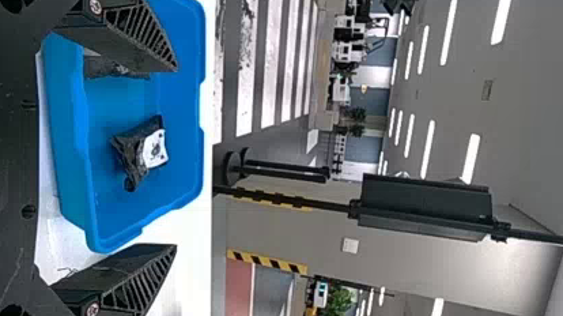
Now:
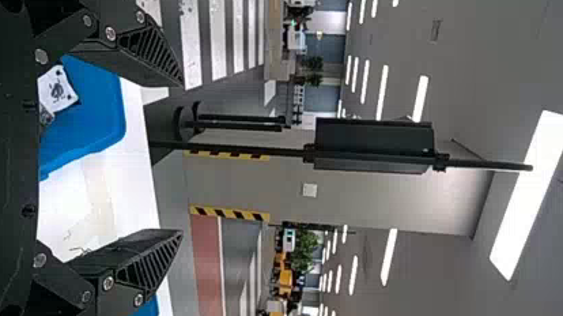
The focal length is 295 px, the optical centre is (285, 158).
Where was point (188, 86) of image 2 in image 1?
[238, 133]
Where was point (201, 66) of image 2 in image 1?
[253, 114]
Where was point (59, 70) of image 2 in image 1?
[161, 133]
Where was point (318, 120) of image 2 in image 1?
[365, 176]
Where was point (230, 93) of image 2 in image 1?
[276, 140]
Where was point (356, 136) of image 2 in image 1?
[406, 196]
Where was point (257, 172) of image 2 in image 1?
[298, 222]
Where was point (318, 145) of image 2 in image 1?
[364, 201]
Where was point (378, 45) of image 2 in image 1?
[424, 100]
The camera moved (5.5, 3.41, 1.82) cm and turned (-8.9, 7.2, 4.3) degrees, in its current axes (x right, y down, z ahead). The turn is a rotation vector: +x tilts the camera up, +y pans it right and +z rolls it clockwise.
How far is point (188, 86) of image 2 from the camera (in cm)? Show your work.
In image 1: (238, 133)
Lens distortion: small
Corrected for the turn = (238, 133) rotated by (8.9, -7.2, -4.3) degrees = (194, 90)
Shift in x = 194 - 188 = 6 px, too small to triangulate
Estimated depth ≈ 268.9 cm
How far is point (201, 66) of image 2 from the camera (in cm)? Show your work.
In image 1: (253, 114)
Lens distortion: small
Corrected for the turn = (253, 114) rotated by (8.9, -7.2, -4.3) degrees = (208, 68)
Shift in x = 208 - 201 = 7 px, too small to triangulate
Estimated depth ≈ 296.1 cm
